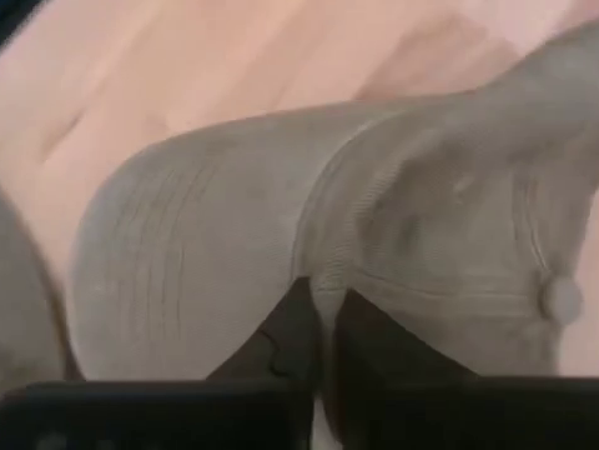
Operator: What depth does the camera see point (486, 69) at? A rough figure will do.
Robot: About 7 in.
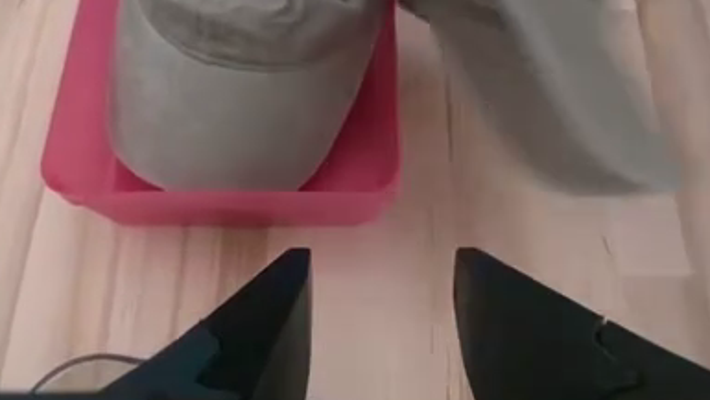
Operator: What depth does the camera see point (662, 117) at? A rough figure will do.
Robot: About 15 in.
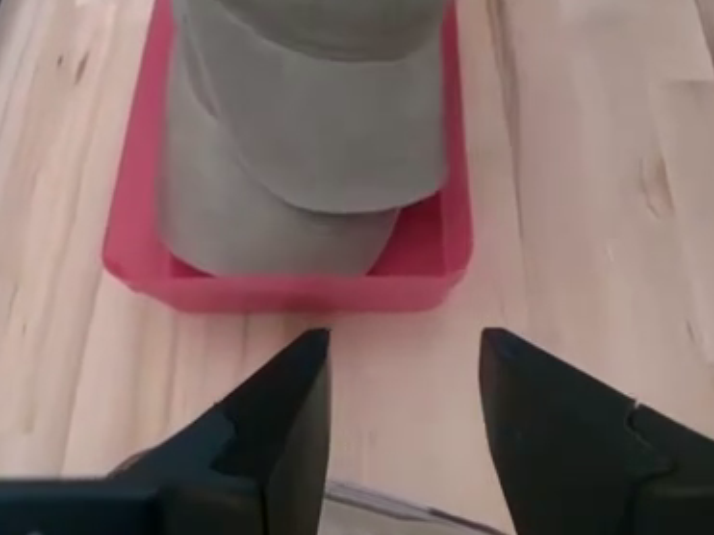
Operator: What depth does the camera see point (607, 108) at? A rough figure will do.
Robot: About 16 in.
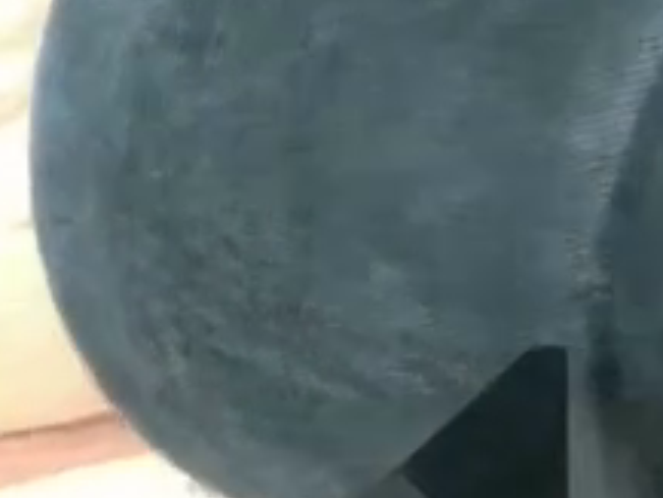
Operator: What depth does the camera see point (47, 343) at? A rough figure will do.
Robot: About 8 in.
